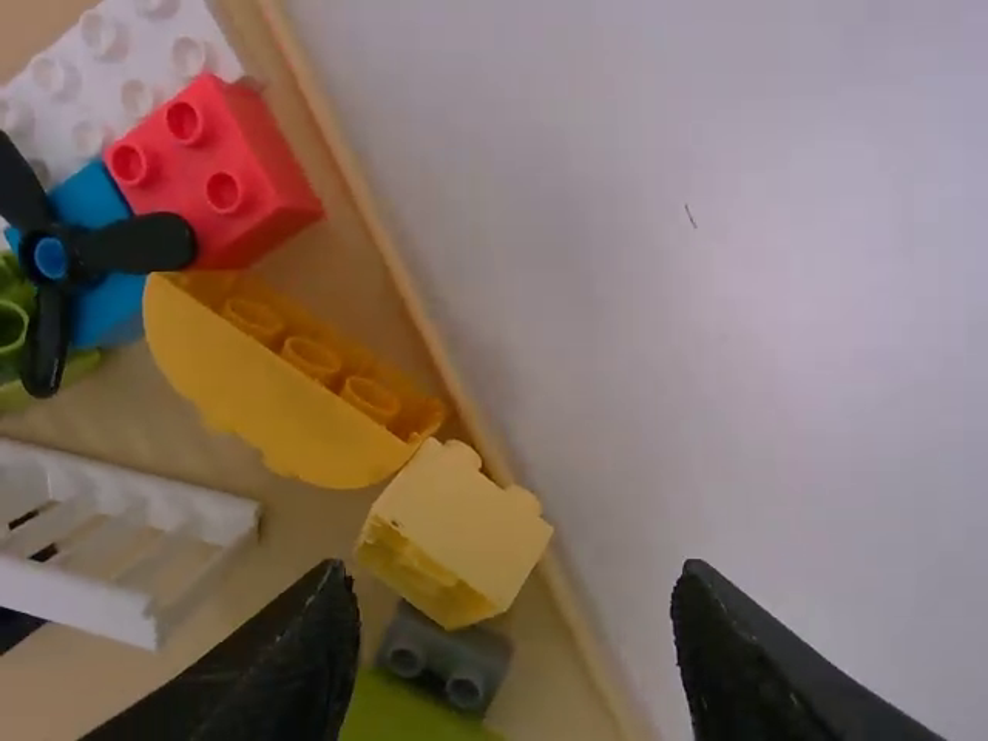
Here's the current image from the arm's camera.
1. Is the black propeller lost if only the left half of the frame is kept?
no
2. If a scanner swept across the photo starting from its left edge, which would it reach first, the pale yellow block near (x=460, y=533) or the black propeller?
the black propeller
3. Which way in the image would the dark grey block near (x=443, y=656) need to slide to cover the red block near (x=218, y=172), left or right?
left
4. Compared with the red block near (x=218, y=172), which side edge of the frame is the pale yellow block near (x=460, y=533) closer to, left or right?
right
